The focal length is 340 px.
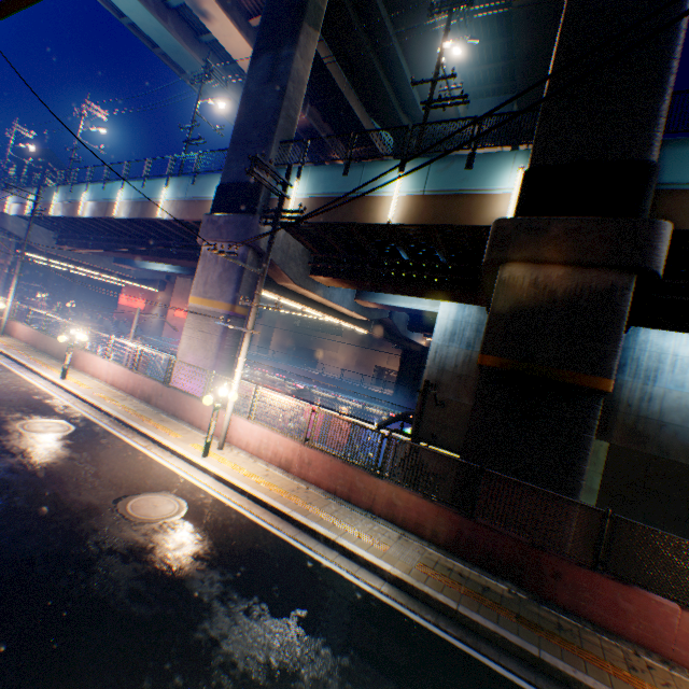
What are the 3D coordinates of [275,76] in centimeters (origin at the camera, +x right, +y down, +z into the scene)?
(-328, -1266, 1630)

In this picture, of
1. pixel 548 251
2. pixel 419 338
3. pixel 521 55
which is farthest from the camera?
pixel 419 338

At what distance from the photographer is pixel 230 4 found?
21922mm

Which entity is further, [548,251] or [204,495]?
[548,251]

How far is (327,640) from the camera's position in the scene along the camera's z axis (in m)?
5.34

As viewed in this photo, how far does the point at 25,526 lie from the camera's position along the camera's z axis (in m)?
6.20

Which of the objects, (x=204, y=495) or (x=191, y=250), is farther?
(x=191, y=250)

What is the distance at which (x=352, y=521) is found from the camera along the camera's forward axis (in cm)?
887

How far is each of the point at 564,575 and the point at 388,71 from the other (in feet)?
95.4

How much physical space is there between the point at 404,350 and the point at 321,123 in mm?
26201

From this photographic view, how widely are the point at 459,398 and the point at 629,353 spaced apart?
26.5 ft

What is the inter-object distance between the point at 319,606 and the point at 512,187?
1233 cm

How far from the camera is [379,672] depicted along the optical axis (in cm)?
500

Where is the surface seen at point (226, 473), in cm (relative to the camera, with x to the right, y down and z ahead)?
(-340, 371, 993)

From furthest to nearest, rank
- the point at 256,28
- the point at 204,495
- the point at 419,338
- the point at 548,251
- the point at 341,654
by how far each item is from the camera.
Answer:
the point at 419,338, the point at 256,28, the point at 548,251, the point at 204,495, the point at 341,654

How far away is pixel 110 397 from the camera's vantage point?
14484 millimetres

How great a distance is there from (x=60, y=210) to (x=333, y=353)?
4205 cm

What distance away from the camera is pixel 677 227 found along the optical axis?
9.02 m

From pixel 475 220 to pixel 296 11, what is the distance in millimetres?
14063

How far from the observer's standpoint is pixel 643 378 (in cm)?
1575

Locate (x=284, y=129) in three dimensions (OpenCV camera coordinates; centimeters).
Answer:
(-284, -1021, 1638)

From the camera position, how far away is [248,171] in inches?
417

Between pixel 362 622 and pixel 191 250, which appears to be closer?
pixel 362 622
